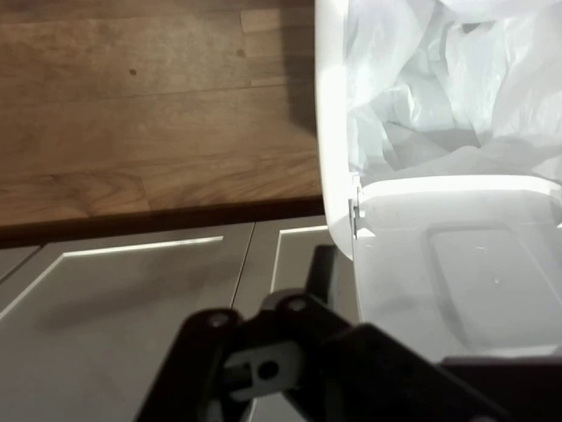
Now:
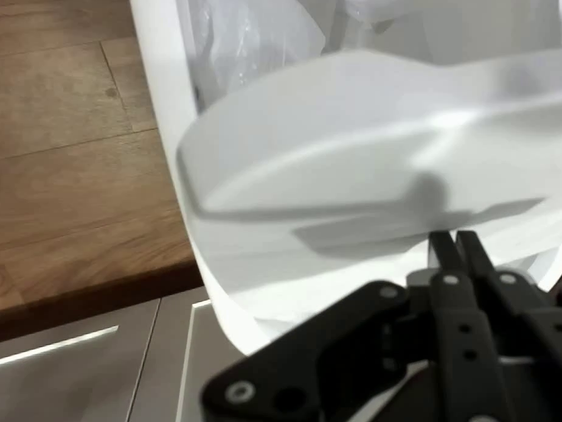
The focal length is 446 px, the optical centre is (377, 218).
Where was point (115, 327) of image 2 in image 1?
[221, 237]
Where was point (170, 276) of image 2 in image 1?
[260, 208]
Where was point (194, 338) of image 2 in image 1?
[280, 253]
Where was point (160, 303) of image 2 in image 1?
[255, 226]
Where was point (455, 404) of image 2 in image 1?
on the gripper
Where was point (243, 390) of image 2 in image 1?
on the gripper
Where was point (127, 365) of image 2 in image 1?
[230, 263]
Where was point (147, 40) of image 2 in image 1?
[320, 31]
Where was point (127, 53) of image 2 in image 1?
[259, 22]
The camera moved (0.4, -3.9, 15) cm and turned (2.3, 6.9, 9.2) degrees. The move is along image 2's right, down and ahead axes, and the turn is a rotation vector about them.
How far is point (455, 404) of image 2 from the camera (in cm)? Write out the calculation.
In image 1: it moves with the camera, so can't triangulate
Depth by eye: about 7.3 cm
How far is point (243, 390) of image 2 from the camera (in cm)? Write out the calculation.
In image 1: it moves with the camera, so can't triangulate
Depth by eye: about 8.5 cm
